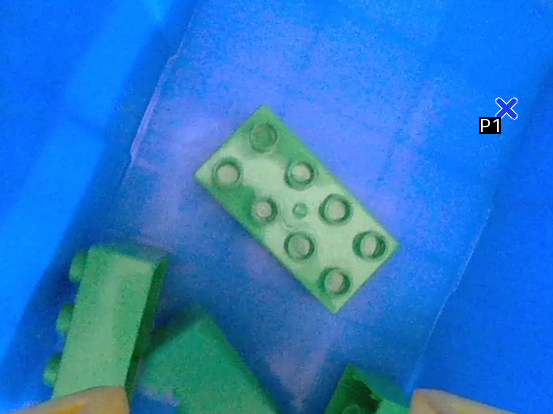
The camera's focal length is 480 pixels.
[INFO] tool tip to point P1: 14.3 centimetres
